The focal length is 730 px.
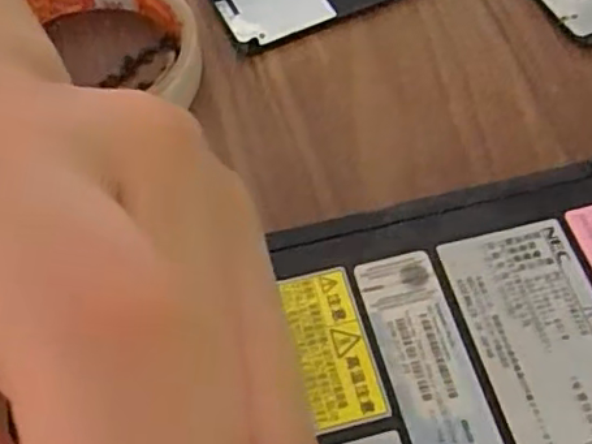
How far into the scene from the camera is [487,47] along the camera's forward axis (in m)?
0.32

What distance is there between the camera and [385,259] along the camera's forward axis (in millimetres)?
224

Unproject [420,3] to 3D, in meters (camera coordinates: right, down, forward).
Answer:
(0.054, -0.096, 0.320)

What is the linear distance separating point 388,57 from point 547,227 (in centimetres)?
11.1

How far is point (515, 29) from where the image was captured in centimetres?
32.2

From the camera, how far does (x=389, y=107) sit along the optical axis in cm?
30.1

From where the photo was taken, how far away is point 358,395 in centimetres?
20.5

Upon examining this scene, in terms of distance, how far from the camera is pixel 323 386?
0.21 metres

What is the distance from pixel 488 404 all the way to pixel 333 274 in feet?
0.18

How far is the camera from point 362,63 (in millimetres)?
307

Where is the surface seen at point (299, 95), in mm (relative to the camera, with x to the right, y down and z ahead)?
(1, -52, 300)

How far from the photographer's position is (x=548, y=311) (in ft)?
0.72

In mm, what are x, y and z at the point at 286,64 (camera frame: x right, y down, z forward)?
(-4, -66, 303)

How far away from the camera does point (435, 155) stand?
29.7 cm

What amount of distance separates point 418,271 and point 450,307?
0.046 feet
